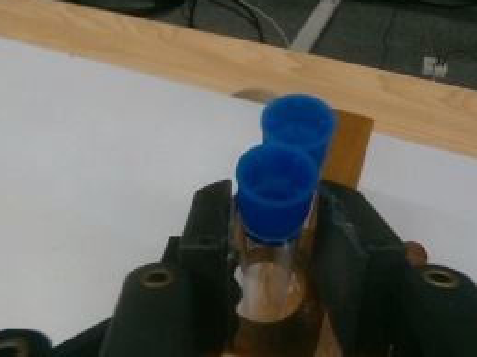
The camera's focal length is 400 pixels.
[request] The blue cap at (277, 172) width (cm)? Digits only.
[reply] 1.4
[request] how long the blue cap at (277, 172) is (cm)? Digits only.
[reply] 1.9
